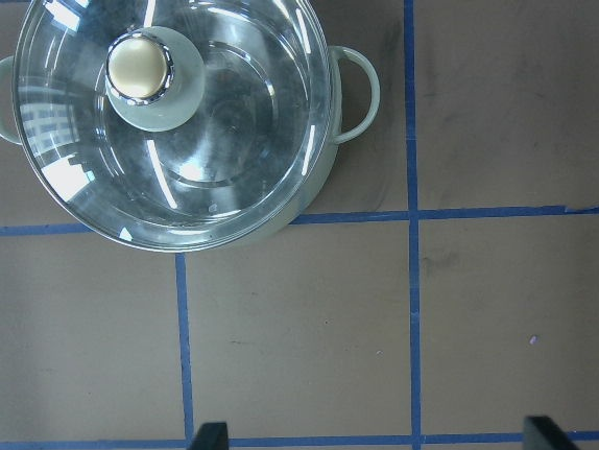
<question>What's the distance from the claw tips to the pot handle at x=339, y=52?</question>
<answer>Roughly 28.9 cm</answer>
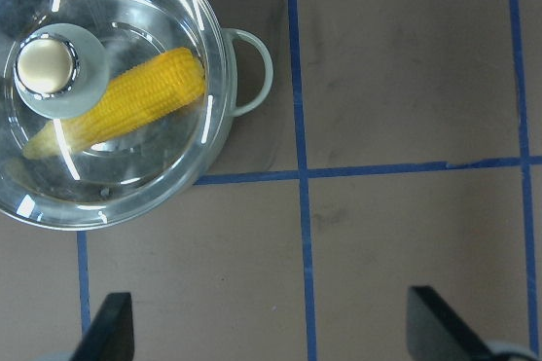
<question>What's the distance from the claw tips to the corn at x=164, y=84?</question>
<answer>Roughly 26.5 cm</answer>
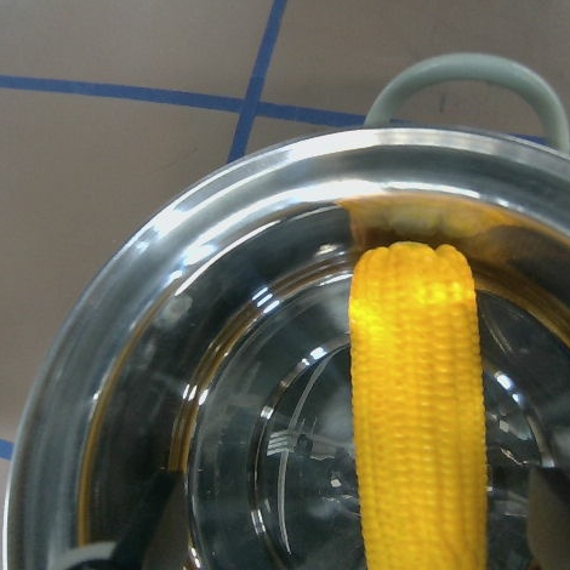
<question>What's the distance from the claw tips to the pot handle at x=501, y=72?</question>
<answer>Roughly 14.6 cm</answer>
